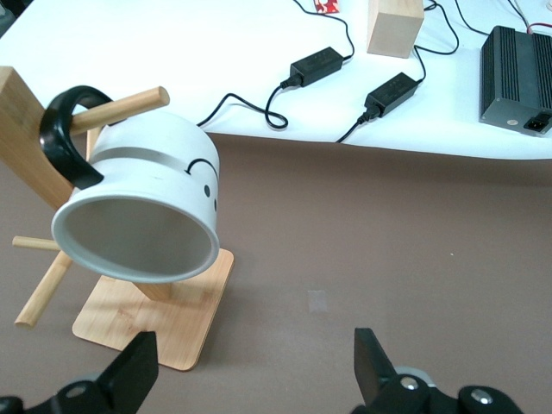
Which is closest to the camera between the cup at (142, 211) and the rack at (165, 318)?
Answer: cup
the depth at the surface at (438, 286) in cm? Digits only.
Answer: 46.5
The cup at (142, 211) and the rack at (165, 318): distance in cm? Digits only.
Answer: 22.6
